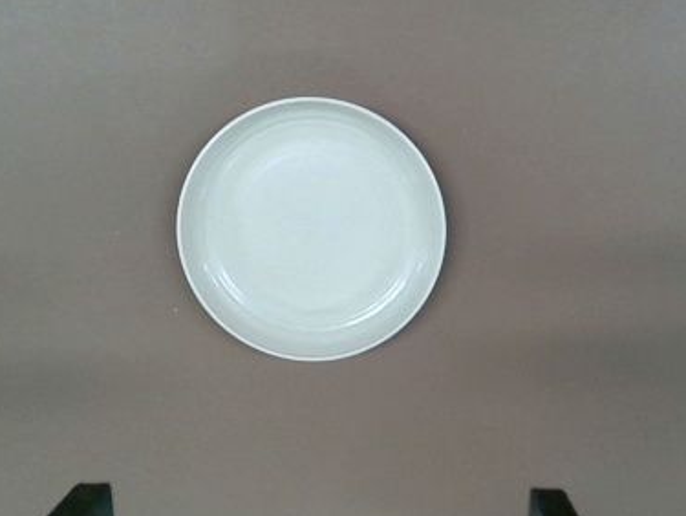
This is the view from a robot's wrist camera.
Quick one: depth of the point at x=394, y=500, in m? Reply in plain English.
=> The camera is separated from the point at x=394, y=500 by 0.595m.
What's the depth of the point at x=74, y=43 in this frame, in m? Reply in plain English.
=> The point at x=74, y=43 sits 0.524m from the camera.
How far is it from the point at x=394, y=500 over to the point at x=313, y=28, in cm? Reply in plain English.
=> The straight-line distance between the point at x=394, y=500 and the point at x=313, y=28 is 38.5cm.
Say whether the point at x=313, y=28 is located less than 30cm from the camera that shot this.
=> no
